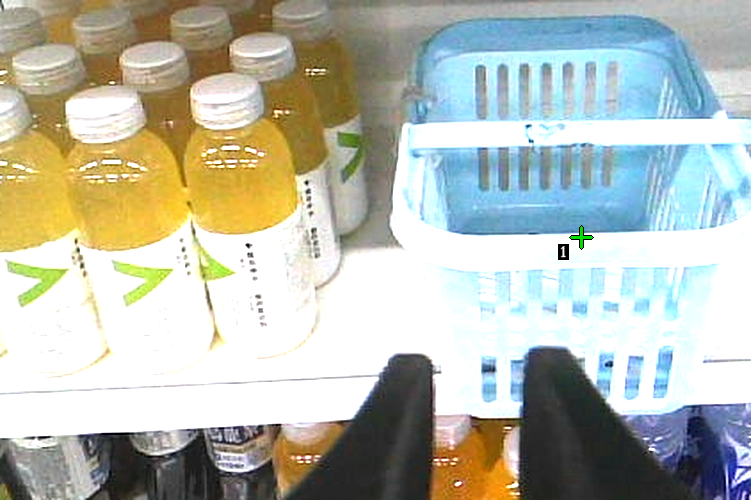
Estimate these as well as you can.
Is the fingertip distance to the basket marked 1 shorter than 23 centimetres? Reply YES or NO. NO
